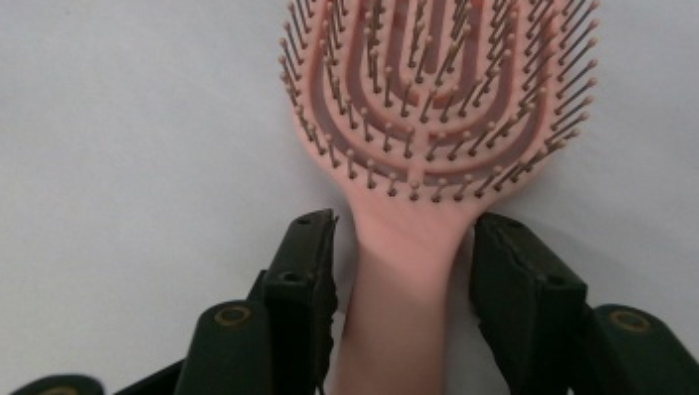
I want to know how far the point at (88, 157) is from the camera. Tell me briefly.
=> It's 4.8 inches away.
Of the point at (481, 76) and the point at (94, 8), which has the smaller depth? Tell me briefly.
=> I'd say the point at (481, 76).
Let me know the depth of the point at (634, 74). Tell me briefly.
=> Approximately 4.6 inches.
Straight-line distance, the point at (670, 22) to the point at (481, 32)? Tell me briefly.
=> Just about 2.2 inches.
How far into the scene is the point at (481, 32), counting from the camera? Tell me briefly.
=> Somewhere near 4.3 inches.
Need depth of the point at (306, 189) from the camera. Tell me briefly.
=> Its depth is about 4.6 inches.
